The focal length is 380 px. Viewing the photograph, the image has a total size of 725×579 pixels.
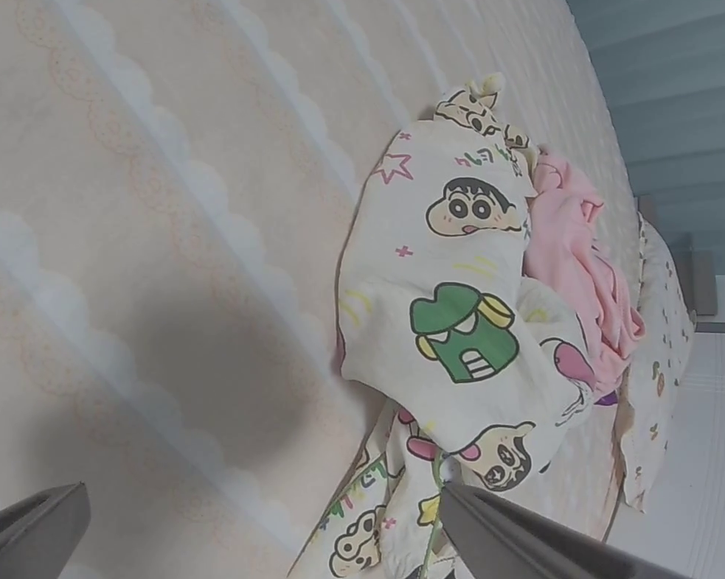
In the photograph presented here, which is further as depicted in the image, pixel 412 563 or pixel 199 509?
pixel 412 563

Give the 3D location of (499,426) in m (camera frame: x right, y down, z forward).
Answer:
(0.060, 0.056, 0.158)

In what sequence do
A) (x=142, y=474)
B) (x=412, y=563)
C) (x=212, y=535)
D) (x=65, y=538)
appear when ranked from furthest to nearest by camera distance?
(x=412, y=563), (x=212, y=535), (x=142, y=474), (x=65, y=538)

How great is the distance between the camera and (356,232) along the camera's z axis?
20.0 cm

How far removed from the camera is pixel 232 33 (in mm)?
161

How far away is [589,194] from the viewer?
1.026 ft

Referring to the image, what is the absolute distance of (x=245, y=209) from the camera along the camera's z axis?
164 millimetres

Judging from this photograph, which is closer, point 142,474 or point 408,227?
point 142,474

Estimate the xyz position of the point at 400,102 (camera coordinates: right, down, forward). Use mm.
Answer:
(29, -125, 249)

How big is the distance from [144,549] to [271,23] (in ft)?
0.866

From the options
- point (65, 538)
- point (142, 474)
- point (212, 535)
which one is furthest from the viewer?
point (212, 535)

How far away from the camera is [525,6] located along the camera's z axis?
0.515 meters

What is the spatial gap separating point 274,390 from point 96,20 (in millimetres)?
184

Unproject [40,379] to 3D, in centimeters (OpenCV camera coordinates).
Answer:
(-10.9, 3.1, 9.9)

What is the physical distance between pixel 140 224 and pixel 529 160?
0.293m

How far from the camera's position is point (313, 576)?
0.578 ft

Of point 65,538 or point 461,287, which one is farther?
point 461,287

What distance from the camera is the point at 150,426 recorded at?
12.9cm

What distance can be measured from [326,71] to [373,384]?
171 mm

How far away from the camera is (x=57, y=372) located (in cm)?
10.4

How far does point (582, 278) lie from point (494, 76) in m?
0.160

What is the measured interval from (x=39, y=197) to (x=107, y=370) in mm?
70

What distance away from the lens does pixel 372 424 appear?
22.0 cm
